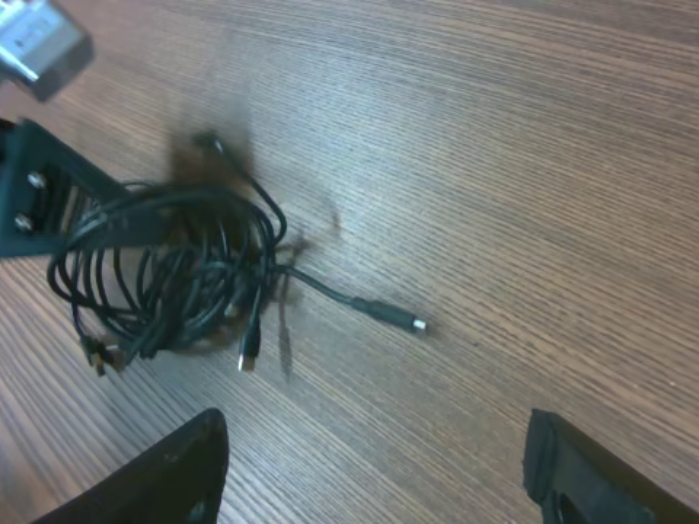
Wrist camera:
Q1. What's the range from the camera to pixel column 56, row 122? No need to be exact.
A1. 40 centimetres

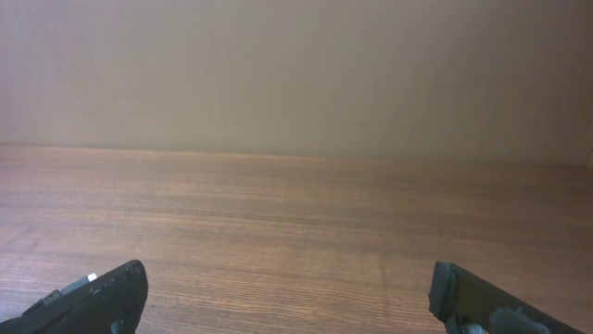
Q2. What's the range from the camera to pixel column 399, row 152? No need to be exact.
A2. 62 centimetres

